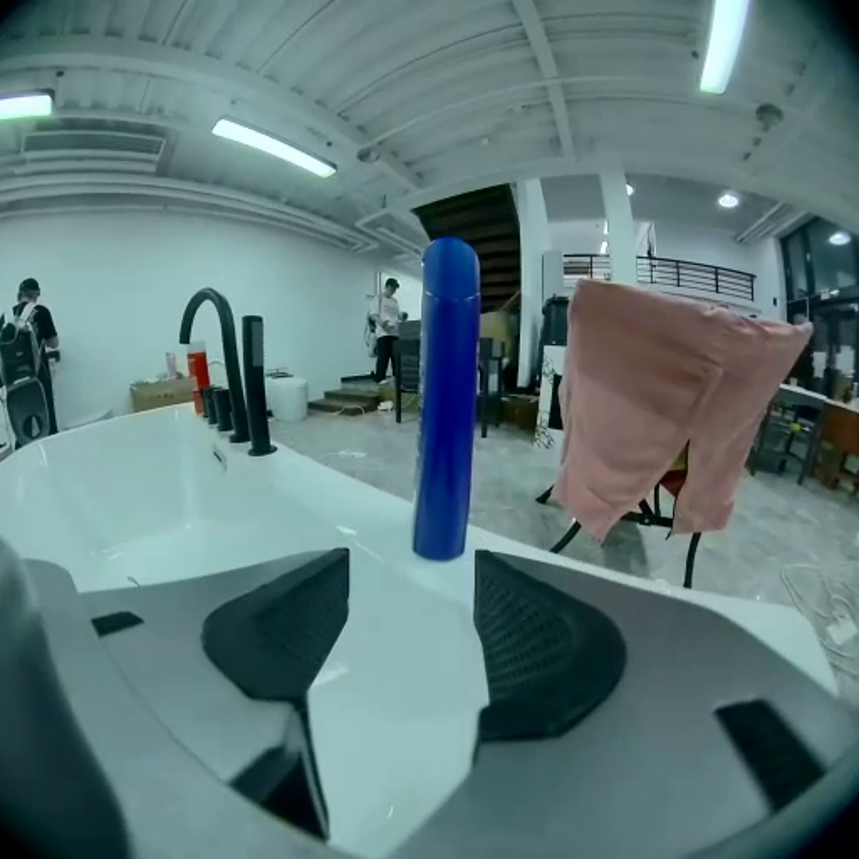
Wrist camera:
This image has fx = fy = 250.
The range from the camera to the bottle is 13 cm.
The bottle has a width of 3 cm.
